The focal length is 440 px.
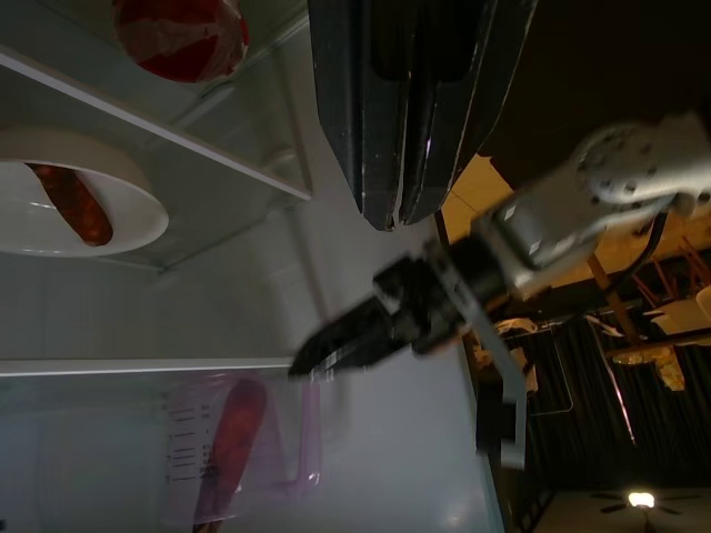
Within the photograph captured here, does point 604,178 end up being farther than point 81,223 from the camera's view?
No

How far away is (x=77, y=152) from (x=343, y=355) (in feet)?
0.739

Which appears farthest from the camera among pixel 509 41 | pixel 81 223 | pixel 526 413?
pixel 81 223

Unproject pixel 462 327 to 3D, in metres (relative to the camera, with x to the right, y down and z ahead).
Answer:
(0.063, 0.031, 0.258)

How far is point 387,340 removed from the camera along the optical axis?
25.6cm

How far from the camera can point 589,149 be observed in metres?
0.265

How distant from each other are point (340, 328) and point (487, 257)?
0.096m

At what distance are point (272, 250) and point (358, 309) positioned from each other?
273 mm

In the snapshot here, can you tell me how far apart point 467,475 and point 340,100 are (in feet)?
1.218

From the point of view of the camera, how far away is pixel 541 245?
0.832 ft

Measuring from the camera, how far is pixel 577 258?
26.2 cm

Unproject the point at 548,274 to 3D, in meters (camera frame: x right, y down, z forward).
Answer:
(0.114, 0.000, 0.260)

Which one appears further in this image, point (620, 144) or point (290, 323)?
point (290, 323)

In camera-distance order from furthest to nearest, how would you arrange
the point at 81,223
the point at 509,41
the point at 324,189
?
1. the point at 324,189
2. the point at 81,223
3. the point at 509,41

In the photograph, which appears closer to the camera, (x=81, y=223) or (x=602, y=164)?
(x=602, y=164)

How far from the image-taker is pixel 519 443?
0.230 m

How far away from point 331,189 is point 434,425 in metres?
0.263

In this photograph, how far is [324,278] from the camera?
1.537 feet

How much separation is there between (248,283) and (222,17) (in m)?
0.288

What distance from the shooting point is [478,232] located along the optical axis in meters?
0.268

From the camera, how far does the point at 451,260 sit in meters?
0.259

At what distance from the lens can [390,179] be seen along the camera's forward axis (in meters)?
0.084

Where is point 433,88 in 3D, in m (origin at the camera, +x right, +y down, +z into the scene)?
(0.012, -0.028, 0.066)
